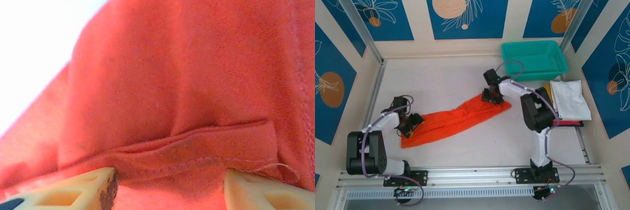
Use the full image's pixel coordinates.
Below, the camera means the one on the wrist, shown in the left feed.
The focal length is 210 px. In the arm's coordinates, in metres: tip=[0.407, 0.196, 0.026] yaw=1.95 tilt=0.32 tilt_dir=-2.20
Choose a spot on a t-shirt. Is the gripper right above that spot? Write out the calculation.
T-shirt: pixel (201, 146)
Going straight down, the gripper lands at: (171, 177)
Error right in the picture ≈ 0.013 m
Error up in the picture ≈ 0.019 m
Picture right, in the arm's axes = (cos(yaw), sin(yaw)) = (cos(1.95), sin(1.95)) = (-0.370, 0.929)
Picture up, in the arm's axes = (-sin(yaw), cos(yaw)) = (-0.929, -0.370)
Move = error right × picture right + error up × picture up = 0.013 × (-0.370, 0.929) + 0.019 × (-0.929, -0.370) = (-0.022, 0.005) m
Target = tip + move = (0.407, 0.196) + (-0.022, 0.005) = (0.385, 0.201) m
Distance to move = √((-0.022)² + 0.005²) = 0.023 m
Lined up (within 0.02 m)? 0.023 ≥ 0.02, so no
